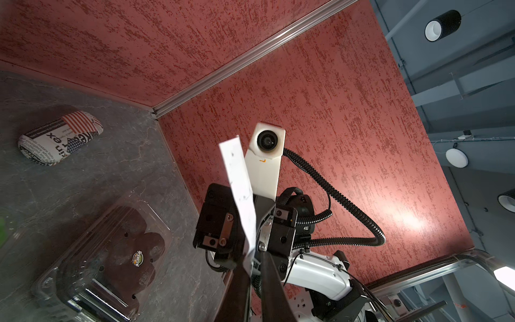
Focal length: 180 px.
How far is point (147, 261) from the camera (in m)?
0.34
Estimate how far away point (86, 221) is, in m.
0.35
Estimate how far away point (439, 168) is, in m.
0.69
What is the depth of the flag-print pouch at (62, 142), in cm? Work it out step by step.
Actual size ≈ 6.8 cm
Edges: (52, 121), (69, 155)
Size in the image = sqrt((69 - 52)^2 + (155 - 121)^2) = 38 px
Depth = focal length * actual size / size in the image = 180 * 6.8 / 38 = 32.2 cm
